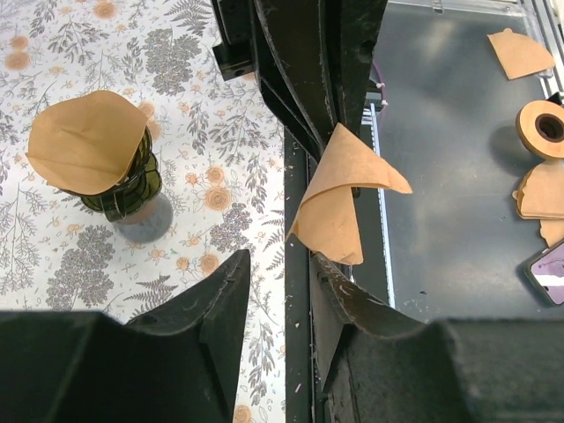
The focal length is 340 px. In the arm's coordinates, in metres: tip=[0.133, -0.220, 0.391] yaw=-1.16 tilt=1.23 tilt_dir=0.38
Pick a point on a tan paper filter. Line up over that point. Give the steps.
Tan paper filter: at (351, 162)
Where the gripper would land: (253, 320)
Offset right in the image: about 0.019 m
Offset up in the image: about 0.022 m
Image right, in the arm's axes = (cos(yaw), sin(yaw)) = (cos(-1.16), sin(-1.16)) = (0.399, -0.917)
Image up, in the arm's axes = (-sin(yaw), cos(yaw)) = (0.917, 0.399)
Move = offset right * image right + offset up * image up = 0.019 * (0.399, -0.917) + 0.022 * (0.917, 0.399) = (0.028, -0.009) m
New position = tip + move = (0.133, -0.220) + (0.028, -0.009) = (0.161, -0.229) m
Distance to move = sqrt(0.028^2 + (-0.009)^2) = 0.029 m
Already lined up (within 0.02 m)? 0.029 >= 0.02, so no
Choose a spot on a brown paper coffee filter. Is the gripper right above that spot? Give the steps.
Brown paper coffee filter: at (85, 138)
Where the gripper would land: (253, 320)
Offset right in the image: about -0.193 m
Offset up in the image: about 0.168 m
Image right, in the arm's axes = (cos(yaw), sin(yaw)) = (cos(-1.16), sin(-1.16)) = (0.399, -0.917)
Image up, in the arm's axes = (-sin(yaw), cos(yaw)) = (0.917, 0.399)
Move = offset right * image right + offset up * image up = -0.193 * (0.399, -0.917) + 0.168 * (0.917, 0.399) = (0.077, 0.244) m
New position = tip + move = (0.133, -0.220) + (0.077, 0.244) = (0.210, 0.024) m
Distance to move = sqrt(0.077^2 + 0.244^2) = 0.256 m
Lined up (within 0.02 m)? 0.256 >= 0.02, so no
